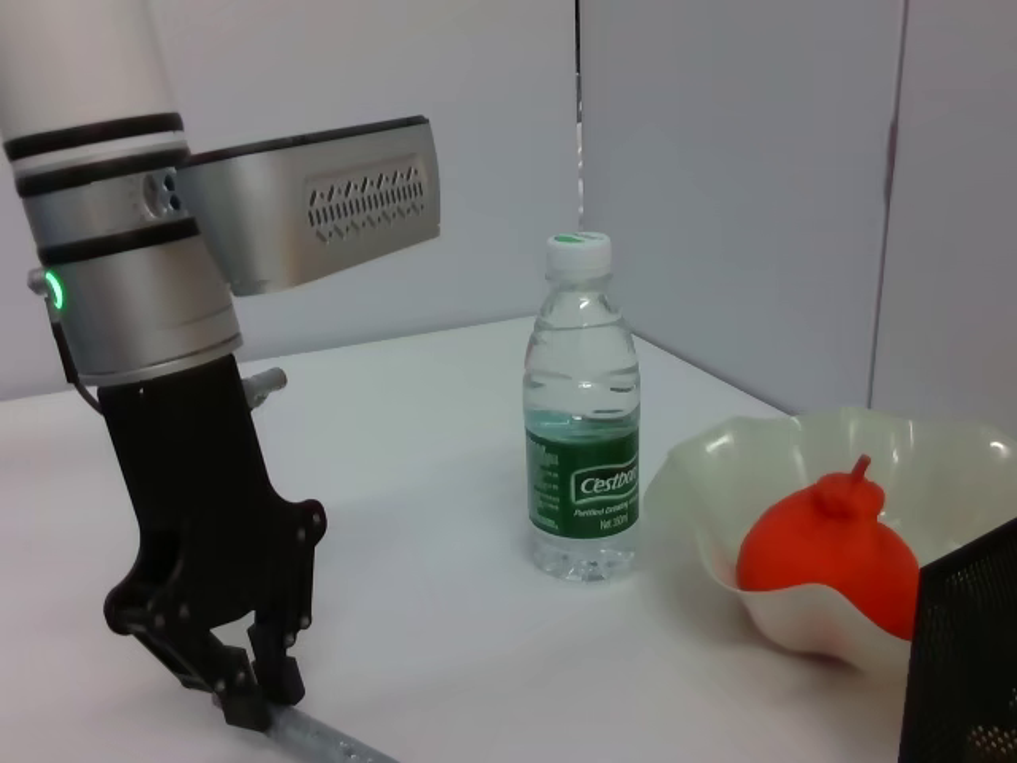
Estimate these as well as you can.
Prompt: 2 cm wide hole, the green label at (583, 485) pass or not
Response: no

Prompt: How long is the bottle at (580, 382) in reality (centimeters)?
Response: 17.9

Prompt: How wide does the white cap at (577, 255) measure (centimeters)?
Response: 2.9

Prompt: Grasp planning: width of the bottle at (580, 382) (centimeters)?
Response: 5.7

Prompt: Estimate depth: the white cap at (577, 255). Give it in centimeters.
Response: 45.0

